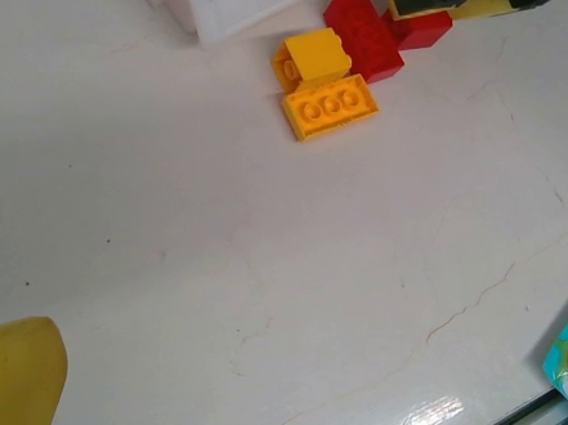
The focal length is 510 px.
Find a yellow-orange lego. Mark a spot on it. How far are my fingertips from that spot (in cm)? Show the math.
Where the fingertips would meet: pixel (315, 342), depth ≈ 9.4 cm
Yellow-orange lego: pixel (320, 110), depth ≈ 34.0 cm
Forward = object depth - fingertip depth = 34.0 - 9.4 = 24.6 cm
Right of the fingertips ≈ 0.7 cm
Down from the fingertips ≈ -6.4 cm
Total distance = √(forward² + right² + down²) = √(24.6² + 0.7² + (-6.4)²) = 25.4 cm
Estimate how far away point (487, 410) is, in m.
0.325
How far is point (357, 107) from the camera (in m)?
0.352
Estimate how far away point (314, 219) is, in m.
0.327
